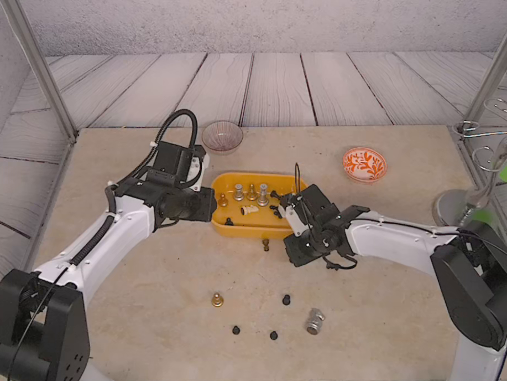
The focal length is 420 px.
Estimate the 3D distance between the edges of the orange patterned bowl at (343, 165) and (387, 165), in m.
0.113
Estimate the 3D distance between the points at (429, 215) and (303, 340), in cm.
45.8
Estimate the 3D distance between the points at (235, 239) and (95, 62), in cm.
58.9
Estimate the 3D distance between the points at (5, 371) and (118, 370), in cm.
40.9
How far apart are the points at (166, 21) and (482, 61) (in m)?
0.823
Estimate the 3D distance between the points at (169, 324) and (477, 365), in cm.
57.1
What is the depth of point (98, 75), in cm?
113.4
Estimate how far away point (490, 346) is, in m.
0.495
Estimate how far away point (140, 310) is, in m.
0.898
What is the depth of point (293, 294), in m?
0.912
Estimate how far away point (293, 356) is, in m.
0.832
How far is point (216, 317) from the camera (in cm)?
88.3
